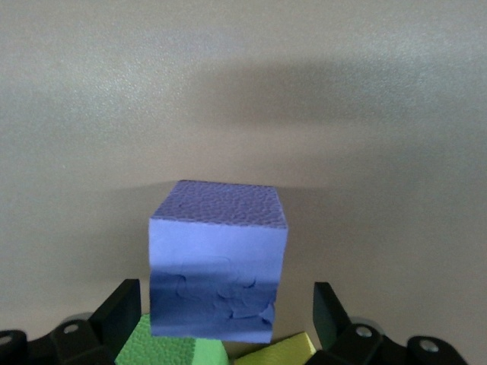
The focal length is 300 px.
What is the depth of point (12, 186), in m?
0.177
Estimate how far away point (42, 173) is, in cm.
17.5
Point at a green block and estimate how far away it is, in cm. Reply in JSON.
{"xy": [144, 349], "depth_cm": 18.2}
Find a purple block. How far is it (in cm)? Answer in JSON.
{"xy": [218, 235], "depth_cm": 12.6}
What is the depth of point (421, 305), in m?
0.212
